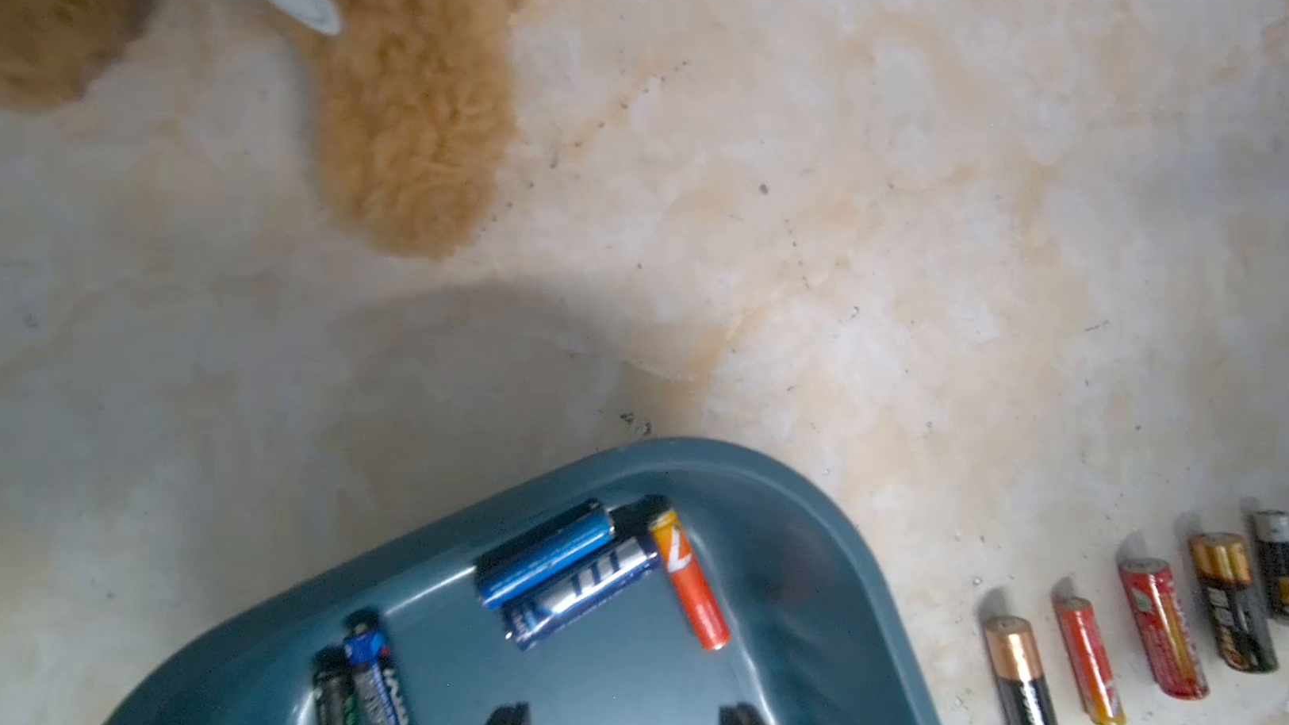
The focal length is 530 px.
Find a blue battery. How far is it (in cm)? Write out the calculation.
Location: (538, 614)
Endpoints: (507, 632), (654, 542)
Span in the image = sqrt((654 - 507)^2 + (632 - 542)^2) = 172 px
True span: about 4.7 cm
Distance from the camera = focal length * true span / span in the image = 530 * 4.7 / 172 = 14.5 cm
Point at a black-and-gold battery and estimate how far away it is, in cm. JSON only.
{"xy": [1008, 631], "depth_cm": 18.4}
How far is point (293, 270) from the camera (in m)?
0.155
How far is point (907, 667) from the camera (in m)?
0.118
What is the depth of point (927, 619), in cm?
18.8
